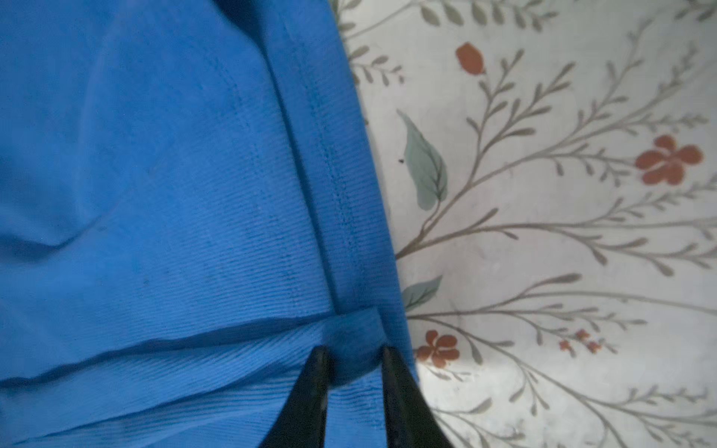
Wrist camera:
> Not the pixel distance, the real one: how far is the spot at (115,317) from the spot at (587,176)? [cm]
~19.8 cm.
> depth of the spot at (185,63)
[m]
~0.087 m.
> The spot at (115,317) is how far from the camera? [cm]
~11.8 cm.
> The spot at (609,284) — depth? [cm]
~8.2 cm.
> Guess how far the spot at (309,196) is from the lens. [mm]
~94 mm.
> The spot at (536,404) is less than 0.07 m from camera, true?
No.
